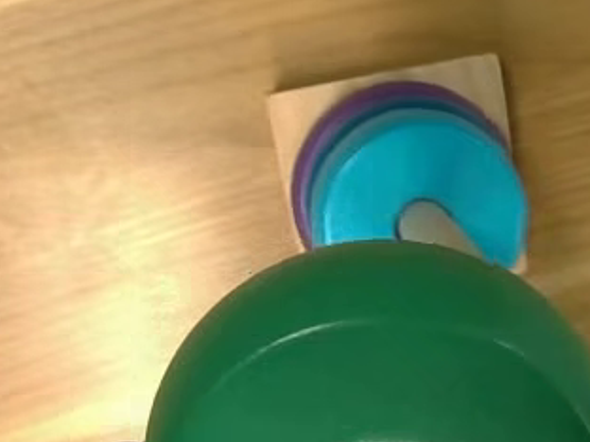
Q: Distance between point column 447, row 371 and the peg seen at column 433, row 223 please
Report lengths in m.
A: Close to 0.112 m.
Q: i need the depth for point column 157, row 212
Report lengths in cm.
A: Looks like 29.3 cm.
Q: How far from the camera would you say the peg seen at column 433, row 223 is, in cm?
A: Looks like 18.7 cm.
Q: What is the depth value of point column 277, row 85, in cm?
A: Point column 277, row 85 sits about 28.0 cm away.
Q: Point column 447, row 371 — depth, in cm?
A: Its depth is about 7.8 cm.
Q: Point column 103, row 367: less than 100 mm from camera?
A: no
